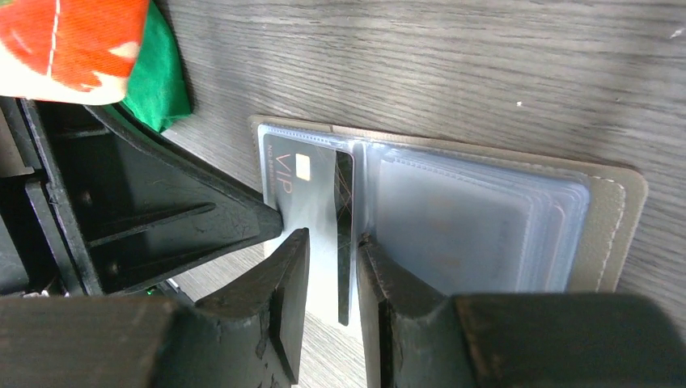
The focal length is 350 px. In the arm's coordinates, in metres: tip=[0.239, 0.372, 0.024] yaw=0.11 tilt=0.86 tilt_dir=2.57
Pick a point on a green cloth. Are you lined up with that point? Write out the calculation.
Green cloth: pixel (155, 100)
Spot straight below the gripper: (338, 237)
Offset right in the picture ≈ -0.151 m
Offset up in the picture ≈ 0.049 m
Picture right, in the arm's axes = (cos(yaw), sin(yaw)) = (cos(0.11), sin(0.11)) = (0.994, 0.110)
Picture up, in the arm's axes = (-sin(yaw), cos(yaw)) = (-0.110, 0.994)
Move = offset right * picture right + offset up * picture up = -0.151 * (0.994, 0.110) + 0.049 * (-0.110, 0.994) = (-0.155, 0.032) m
New position = tip + move = (0.239, 0.372) + (-0.155, 0.032) = (0.084, 0.404) m
Length of the move = sqrt((-0.155)^2 + 0.032^2) = 0.158 m
Lined up (within 0.02 m)? 0.158 >= 0.02, so no
